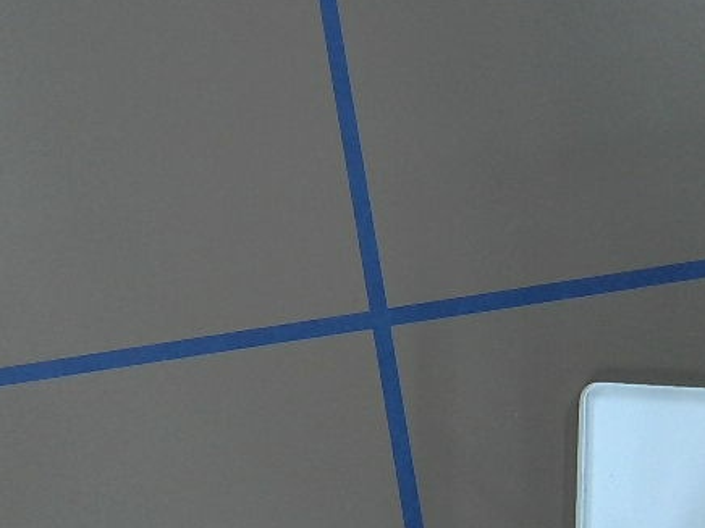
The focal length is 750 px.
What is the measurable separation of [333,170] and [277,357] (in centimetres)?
11.1

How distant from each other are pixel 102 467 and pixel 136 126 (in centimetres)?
19.4

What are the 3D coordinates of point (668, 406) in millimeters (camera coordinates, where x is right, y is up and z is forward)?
(171, -77, 416)

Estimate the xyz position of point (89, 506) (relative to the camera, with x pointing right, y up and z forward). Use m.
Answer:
(-0.145, -0.134, 0.405)

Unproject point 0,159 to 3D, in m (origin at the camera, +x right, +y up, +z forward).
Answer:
(-0.203, 0.061, 0.425)

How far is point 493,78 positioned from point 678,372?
19.3 centimetres

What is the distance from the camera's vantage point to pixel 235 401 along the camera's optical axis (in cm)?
41.3

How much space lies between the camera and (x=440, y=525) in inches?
16.08

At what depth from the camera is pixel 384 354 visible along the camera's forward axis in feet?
1.371

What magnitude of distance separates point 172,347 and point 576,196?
242 millimetres

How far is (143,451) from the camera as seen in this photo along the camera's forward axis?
40.9 centimetres

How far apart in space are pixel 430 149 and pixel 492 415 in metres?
0.153

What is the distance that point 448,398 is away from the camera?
16.38 inches

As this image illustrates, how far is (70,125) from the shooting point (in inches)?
16.87

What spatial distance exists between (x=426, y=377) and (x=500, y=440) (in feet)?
0.172

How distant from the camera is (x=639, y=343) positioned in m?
0.422

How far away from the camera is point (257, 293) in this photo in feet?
1.378

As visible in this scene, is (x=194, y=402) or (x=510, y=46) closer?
(x=194, y=402)

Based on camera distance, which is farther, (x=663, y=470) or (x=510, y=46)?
(x=510, y=46)

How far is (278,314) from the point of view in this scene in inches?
16.50
